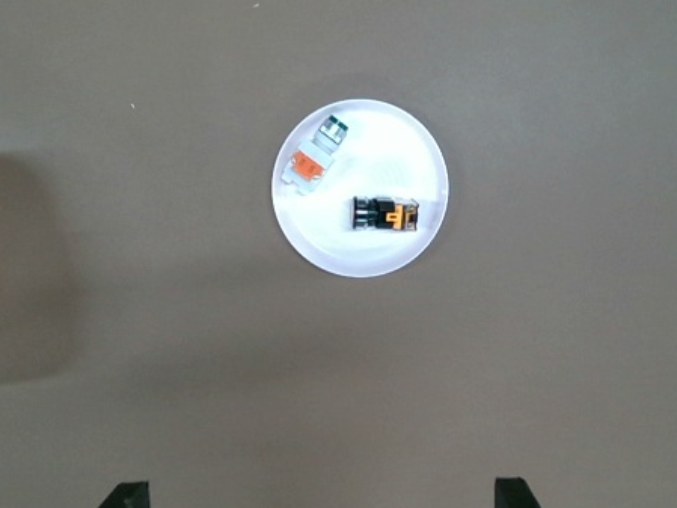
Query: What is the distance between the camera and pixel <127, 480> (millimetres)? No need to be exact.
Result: 693 mm.
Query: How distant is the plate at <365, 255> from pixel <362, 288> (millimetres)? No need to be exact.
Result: Straight line: 38 mm.
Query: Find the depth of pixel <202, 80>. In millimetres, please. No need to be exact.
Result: Maybe 625 mm.
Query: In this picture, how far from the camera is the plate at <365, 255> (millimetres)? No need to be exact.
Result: Somewhere near 634 mm.
